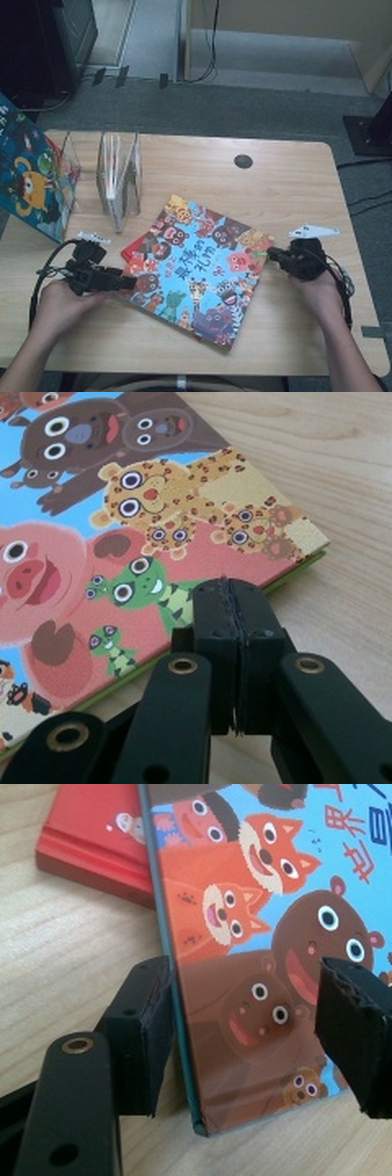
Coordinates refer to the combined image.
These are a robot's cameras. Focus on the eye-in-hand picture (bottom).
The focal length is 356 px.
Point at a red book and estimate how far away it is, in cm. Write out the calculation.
Location: (88, 840)
Edges: (36, 846), (144, 846)
Size in pixels = 144 - 36 = 108 px
Actual size ≈ 3.1 cm
Distance from the camera = focal length * actual size / size in pixels = 356 * 3.1 / 108 = 10.2 cm
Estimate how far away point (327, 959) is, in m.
0.094
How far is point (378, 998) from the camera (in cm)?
7.4
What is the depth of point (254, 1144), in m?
0.121
